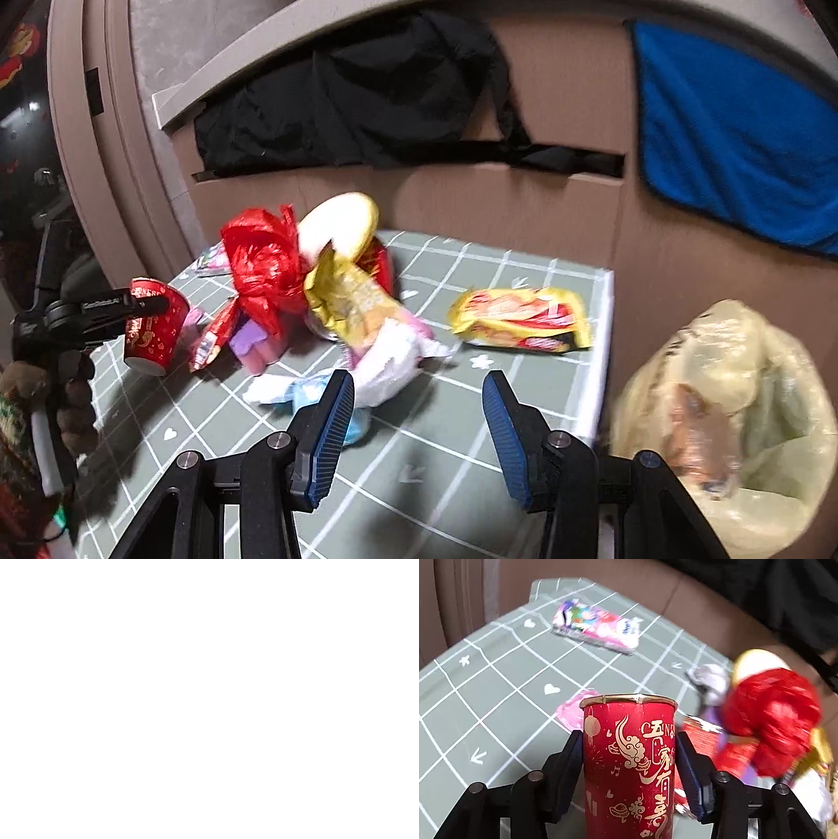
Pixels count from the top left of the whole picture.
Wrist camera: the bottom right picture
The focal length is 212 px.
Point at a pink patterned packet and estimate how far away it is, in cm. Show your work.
Location: (597, 626)
Edge pixels: (555, 613), (639, 639)
Apparent size = √((639 − 555)² + (639 − 613)²) = 88 px
Physical size ≈ 11.2 cm
Distance = focal length × physical size / apparent size = 212 × 11.2 / 88 = 27.0 cm
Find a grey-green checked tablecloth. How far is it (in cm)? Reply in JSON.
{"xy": [456, 722], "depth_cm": 13.7}
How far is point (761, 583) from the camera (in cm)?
24.0
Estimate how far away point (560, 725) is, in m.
0.176
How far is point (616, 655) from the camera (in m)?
0.263
